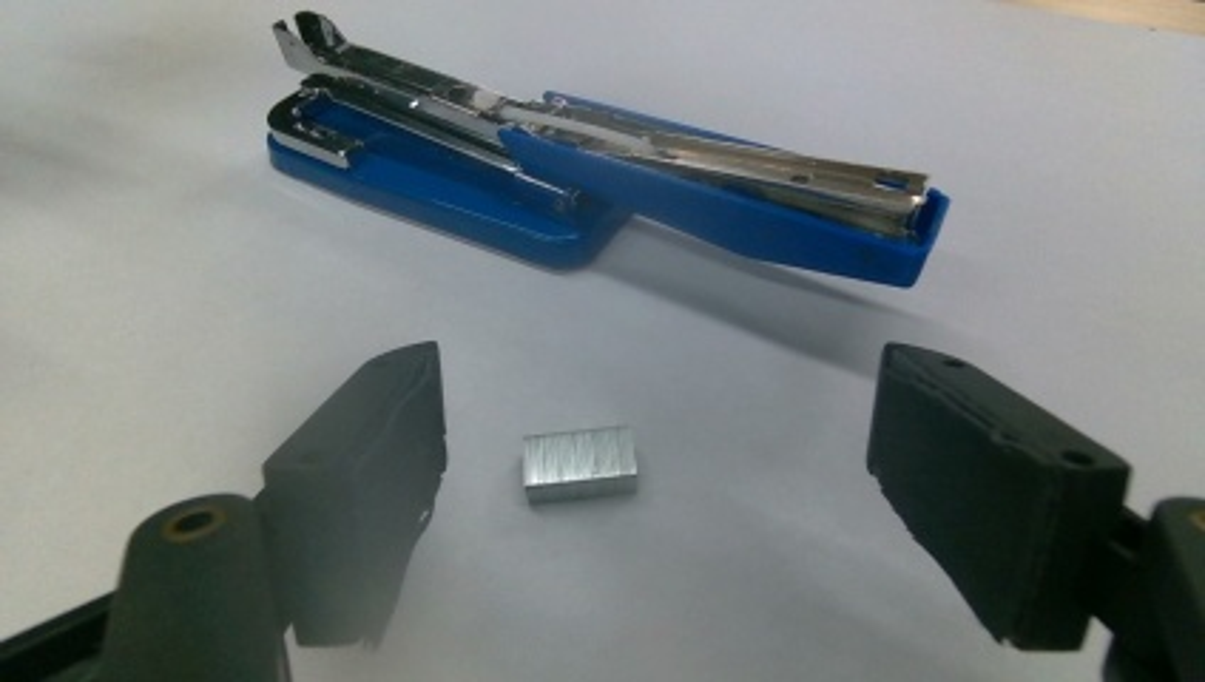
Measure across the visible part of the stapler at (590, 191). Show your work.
Real span ≈ 4.5 cm
Edge pixels: (571, 264), (613, 108)
Apparent span = √((613 - 571)² + (264 - 108)²) = 162 px
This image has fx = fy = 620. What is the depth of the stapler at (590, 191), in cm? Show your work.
Distance from the camera = focal length · real span / apparent span = 620 · 4.5 / 162 = 17.2 cm
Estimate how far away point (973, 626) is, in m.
0.113
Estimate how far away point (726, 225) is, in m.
0.150
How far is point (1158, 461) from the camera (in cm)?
13.2
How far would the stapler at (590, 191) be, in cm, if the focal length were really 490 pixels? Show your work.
Distance from the camera = focal length · real span / apparent span = 490 · 4.5 / 162 = 13.6 cm
